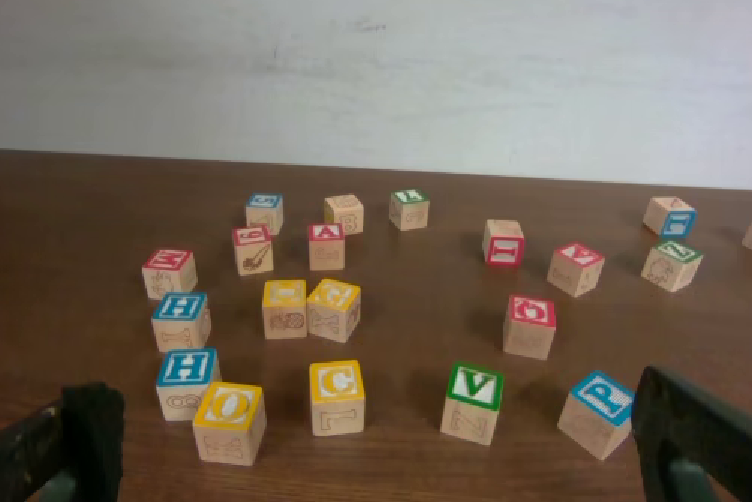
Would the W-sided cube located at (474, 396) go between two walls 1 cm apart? no
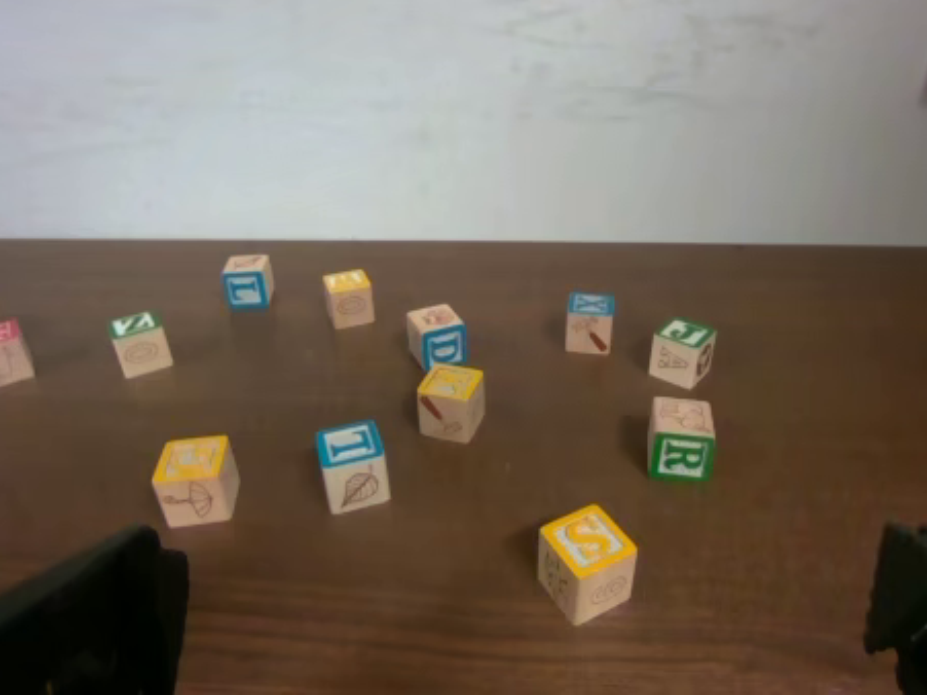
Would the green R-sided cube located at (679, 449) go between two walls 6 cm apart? yes
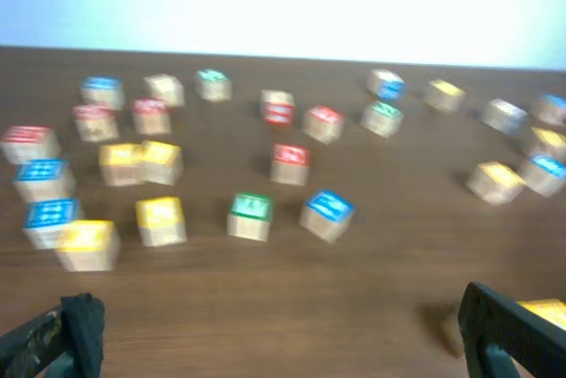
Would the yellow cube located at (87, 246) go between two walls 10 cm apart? yes
